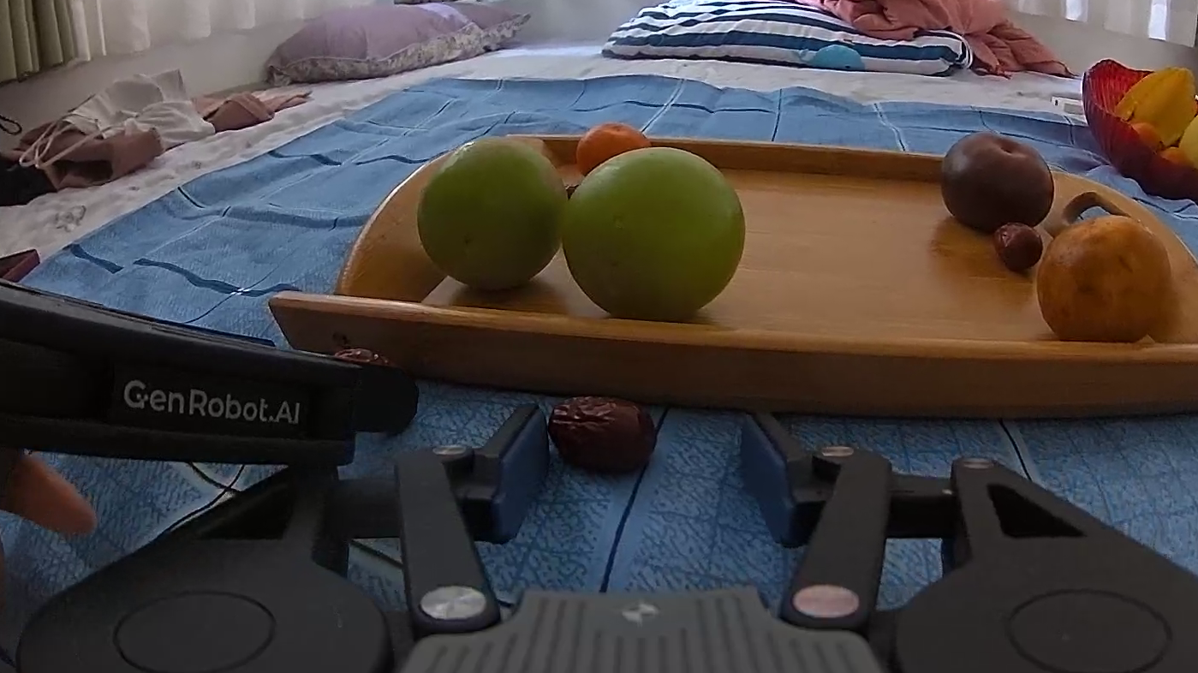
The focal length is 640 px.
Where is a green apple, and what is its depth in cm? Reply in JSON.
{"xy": [652, 224], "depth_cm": 19.7}
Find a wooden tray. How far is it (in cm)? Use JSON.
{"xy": [861, 301], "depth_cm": 23.7}
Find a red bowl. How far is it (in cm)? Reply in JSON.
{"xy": [1109, 81], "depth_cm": 49.2}
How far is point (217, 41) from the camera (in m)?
1.06
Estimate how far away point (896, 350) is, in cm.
16.9
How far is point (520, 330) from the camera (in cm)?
18.6
